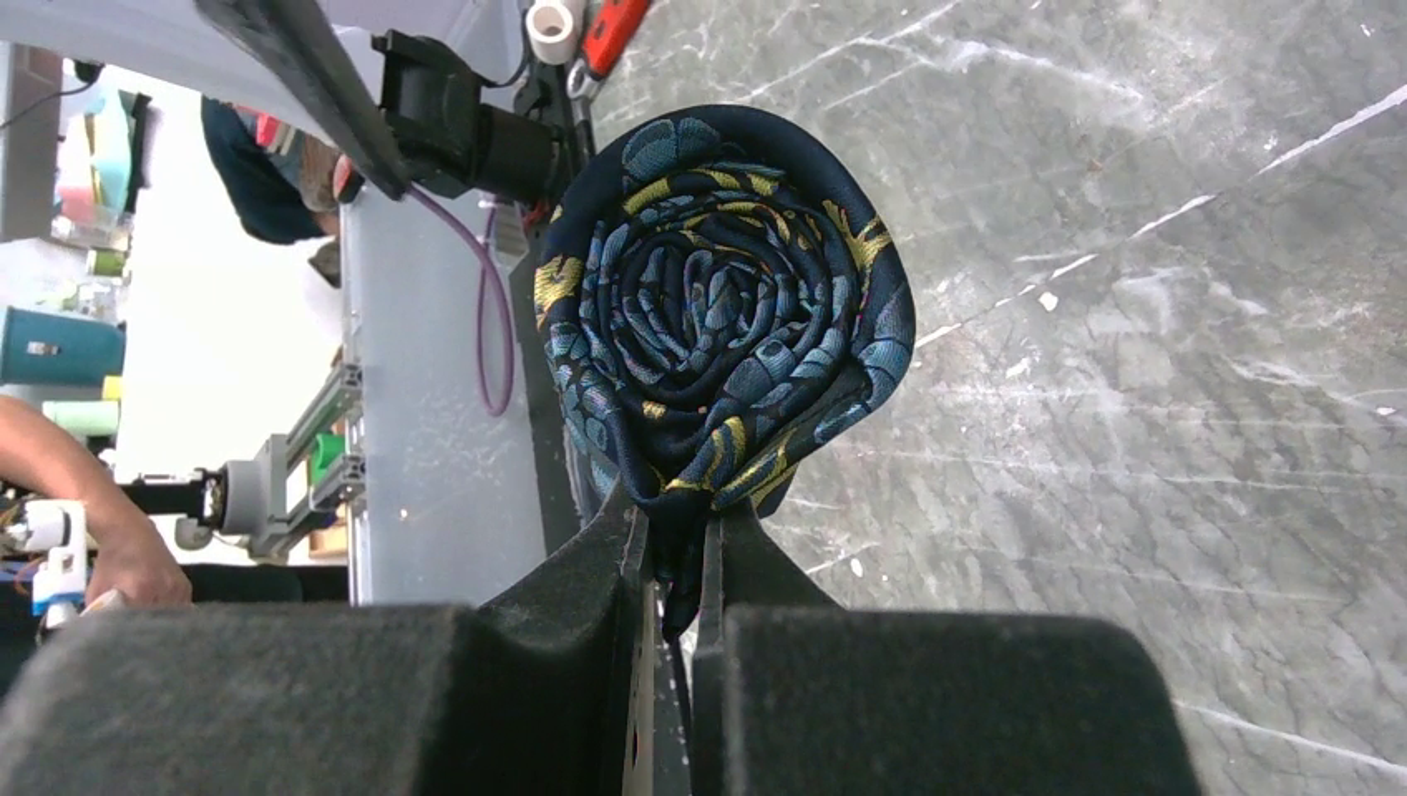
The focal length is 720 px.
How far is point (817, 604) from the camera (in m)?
0.081
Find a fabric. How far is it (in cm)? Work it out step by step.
Pixel: (725, 299)
Opposite edges: (567, 427), (895, 248)
Size in the image = √((895 − 567)² + (427 − 248)²) = 374 px
Actual size ≈ 6.4 cm
Distance = focal length × actual size / size in the image = 720 × 6.4 / 374 = 12.3 cm
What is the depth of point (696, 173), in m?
0.138
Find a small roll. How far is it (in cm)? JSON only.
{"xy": [559, 45], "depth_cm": 54.0}
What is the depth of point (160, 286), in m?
2.304
